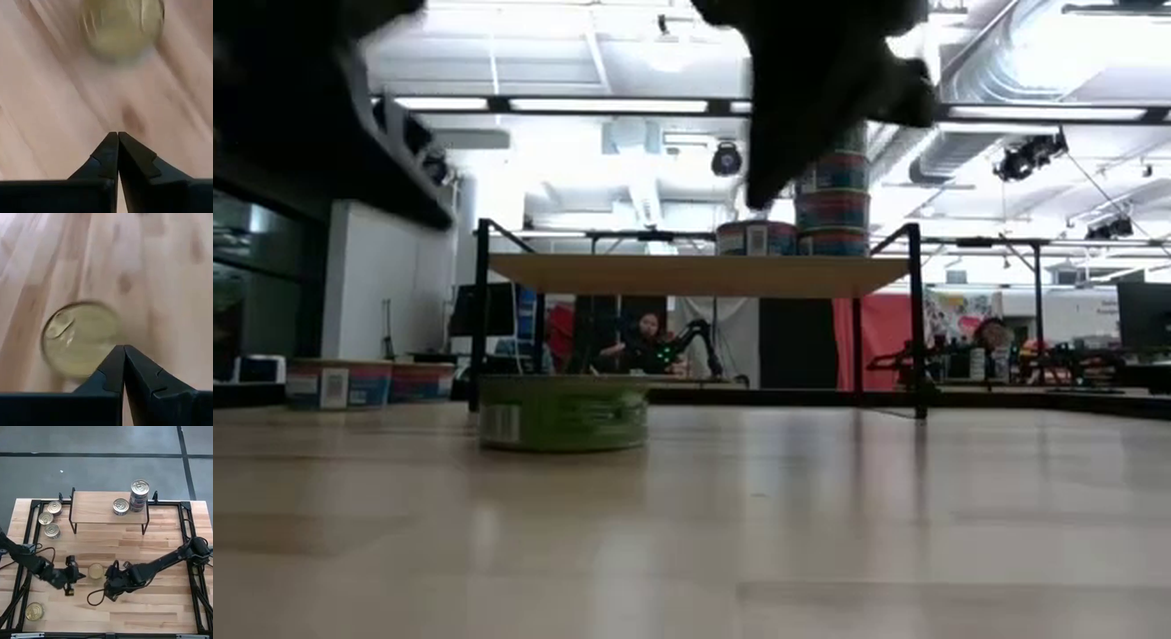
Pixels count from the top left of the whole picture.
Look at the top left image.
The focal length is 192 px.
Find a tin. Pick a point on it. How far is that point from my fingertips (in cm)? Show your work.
Where the fingertips would meet: pixel (119, 139), depth: about 10.9 cm
Tin: pixel (122, 21), depth: about 21.6 cm
Ahead = object depth - fingertip depth = 21.6 - 10.9 = 10.7 cm
Right of the fingertips: about 1.3 cm
Down from the fingertips: about -11.5 cm
Straight-line distance = sqrt(ahead^2 + right^2 + down^2) = sqrt(10.7^2 + 1.3^2 + (-11.5)^2) = 15.8 cm
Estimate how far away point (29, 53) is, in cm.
22.0
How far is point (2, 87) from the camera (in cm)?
21.9
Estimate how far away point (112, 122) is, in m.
0.21
